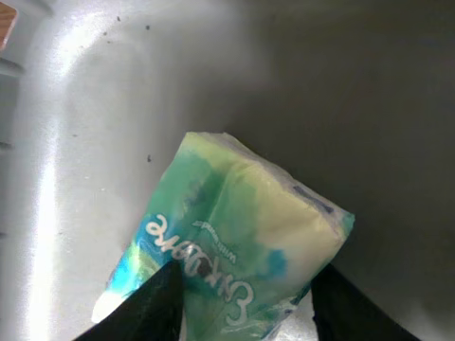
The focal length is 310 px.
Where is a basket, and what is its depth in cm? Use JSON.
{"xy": [81, 113], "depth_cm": 11.7}
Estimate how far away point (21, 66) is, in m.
0.11
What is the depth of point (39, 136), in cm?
12.0
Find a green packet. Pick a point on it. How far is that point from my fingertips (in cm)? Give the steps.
Where the fingertips would meet: at (241, 279), depth ≈ 9.5 cm
Green packet: at (243, 227), depth ≈ 7.4 cm
Ahead = object depth − fingertip depth = 7.4 − 9.5 = -2.1 cm
Right of the fingertips ≈ 0.1 cm
Down from the fingertips ≈ -2.0 cm
Total distance = √(ahead² + right² + down²) = √((-2.1)² + 0.1² + (-2.0)²) = 2.9 cm
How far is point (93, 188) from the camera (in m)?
0.12
